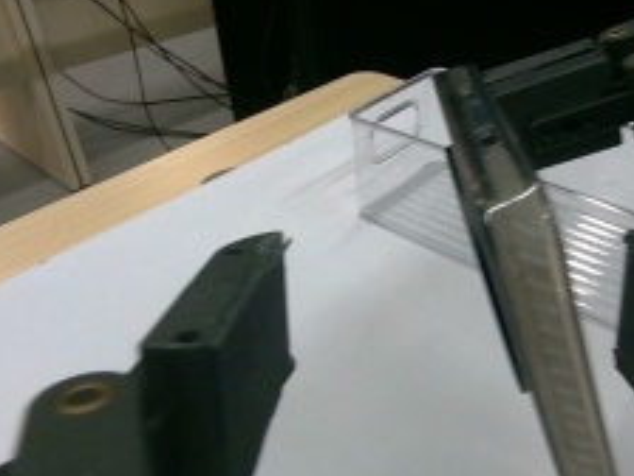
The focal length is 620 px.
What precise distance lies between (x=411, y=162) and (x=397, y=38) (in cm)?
101.8

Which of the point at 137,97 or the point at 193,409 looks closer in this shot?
the point at 193,409

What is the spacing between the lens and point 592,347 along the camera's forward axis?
11.64 inches

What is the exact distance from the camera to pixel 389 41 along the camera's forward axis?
1.331 m

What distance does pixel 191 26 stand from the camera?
5.793 ft

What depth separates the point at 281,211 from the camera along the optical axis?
42.2cm

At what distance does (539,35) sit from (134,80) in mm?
1588

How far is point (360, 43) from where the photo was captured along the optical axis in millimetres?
1415

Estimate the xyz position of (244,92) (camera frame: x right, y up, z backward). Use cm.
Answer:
(-18.3, 38.5, -166.7)

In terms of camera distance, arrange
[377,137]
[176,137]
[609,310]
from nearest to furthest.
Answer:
[609,310]
[377,137]
[176,137]

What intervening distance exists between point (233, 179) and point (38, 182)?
158.5cm

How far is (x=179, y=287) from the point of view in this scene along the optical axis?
0.366m

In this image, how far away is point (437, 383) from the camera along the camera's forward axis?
290 millimetres

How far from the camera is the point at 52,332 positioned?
0.345 m

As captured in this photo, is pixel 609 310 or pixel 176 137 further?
pixel 176 137

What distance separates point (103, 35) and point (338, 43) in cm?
60.6

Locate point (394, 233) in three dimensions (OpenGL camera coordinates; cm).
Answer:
(5.1, 0.3, -38.9)

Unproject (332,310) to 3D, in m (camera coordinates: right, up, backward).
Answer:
(0.010, -0.039, -0.339)

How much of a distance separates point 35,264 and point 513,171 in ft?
1.307

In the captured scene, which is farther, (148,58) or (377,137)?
(148,58)

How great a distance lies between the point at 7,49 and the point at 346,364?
1.516 metres

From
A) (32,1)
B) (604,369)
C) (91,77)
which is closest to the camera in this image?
(604,369)

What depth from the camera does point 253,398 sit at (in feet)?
0.279
